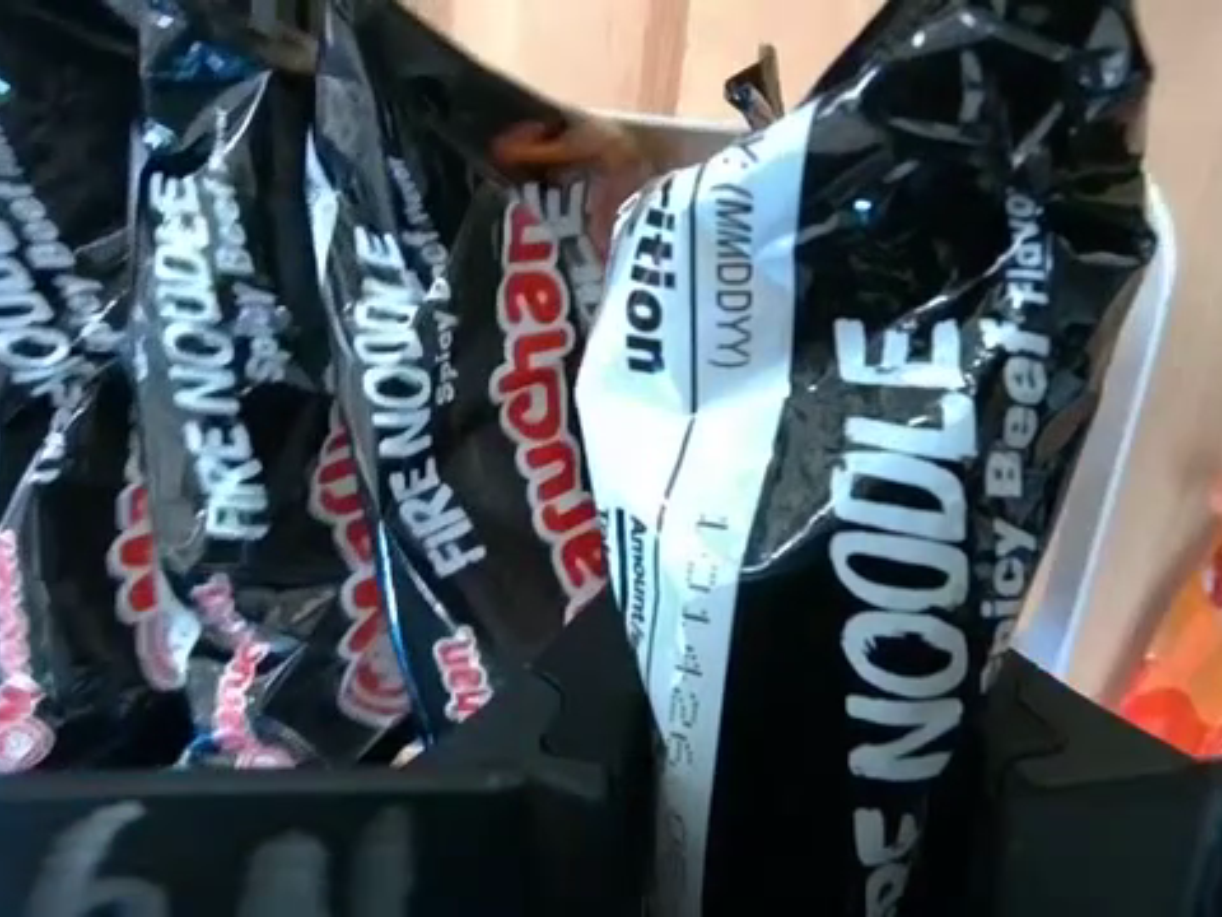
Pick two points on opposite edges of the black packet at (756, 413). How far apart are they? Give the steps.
Actual size ~ 4.1 cm
Endpoints: (585, 359), (1056, 510)
Size in pixels = sqrt((1056 - 585)**2 + (510 - 359)**2) = 495 px
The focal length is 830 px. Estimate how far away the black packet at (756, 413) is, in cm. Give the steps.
Depth = focal length * actual size / size in pixels = 830 * 4.1 / 495 = 6.9 cm
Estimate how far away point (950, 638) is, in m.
0.063
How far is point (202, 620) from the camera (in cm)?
12.4
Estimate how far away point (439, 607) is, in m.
0.114
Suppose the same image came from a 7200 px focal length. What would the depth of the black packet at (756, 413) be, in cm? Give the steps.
Depth = focal length * actual size / size in pixels = 7200 * 4.1 / 495 = 59.6 cm
